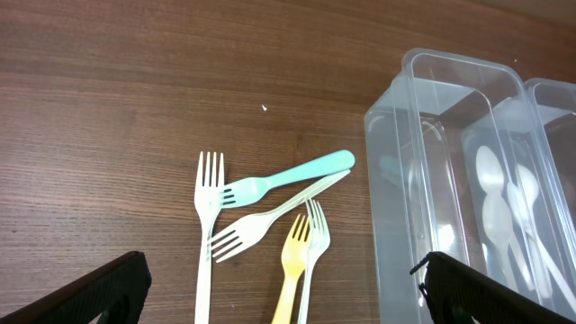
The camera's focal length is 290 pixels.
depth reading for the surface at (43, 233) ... 237 millimetres.
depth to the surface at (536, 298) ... 256 millimetres.
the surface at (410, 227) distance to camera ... 242 millimetres.
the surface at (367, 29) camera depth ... 396 millimetres.
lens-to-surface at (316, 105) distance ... 338 millimetres.
